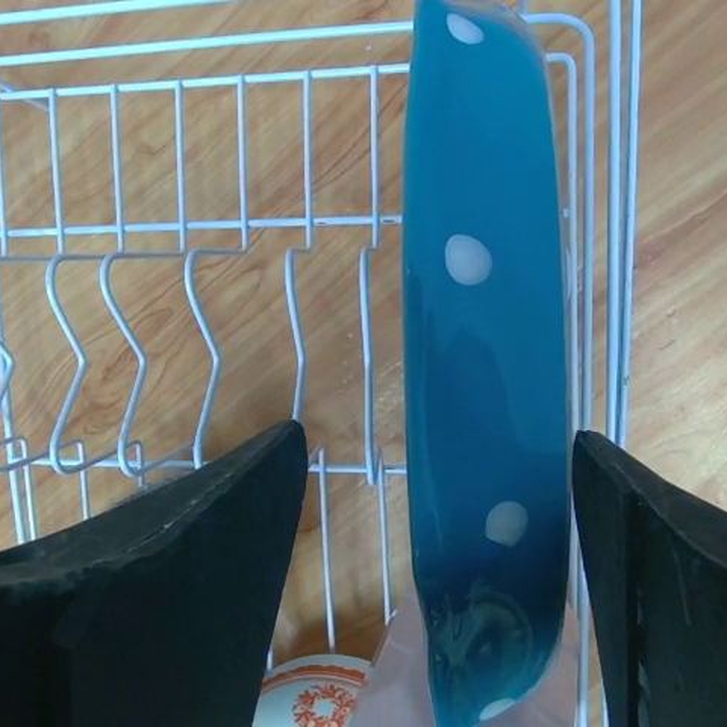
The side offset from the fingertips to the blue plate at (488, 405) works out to 1.0 centimetres to the right.
